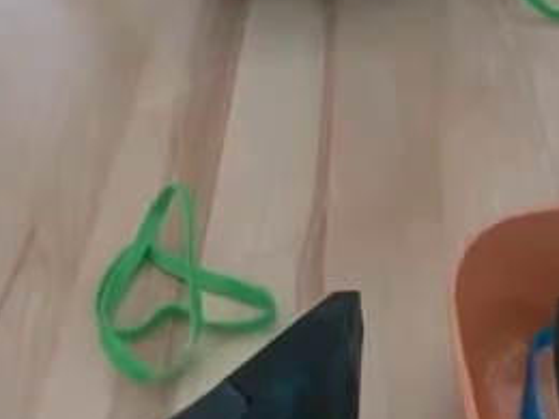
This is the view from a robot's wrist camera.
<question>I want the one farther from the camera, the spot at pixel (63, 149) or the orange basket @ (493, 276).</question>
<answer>the spot at pixel (63, 149)</answer>
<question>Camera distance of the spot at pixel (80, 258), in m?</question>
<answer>0.286 meters</answer>
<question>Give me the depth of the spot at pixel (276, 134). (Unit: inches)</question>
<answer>12.3 inches</answer>
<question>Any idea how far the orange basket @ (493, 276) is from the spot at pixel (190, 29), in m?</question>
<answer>0.229 meters</answer>
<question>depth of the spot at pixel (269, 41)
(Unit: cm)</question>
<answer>35.4 centimeters</answer>
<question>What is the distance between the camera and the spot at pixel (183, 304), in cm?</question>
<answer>26.4 centimeters</answer>
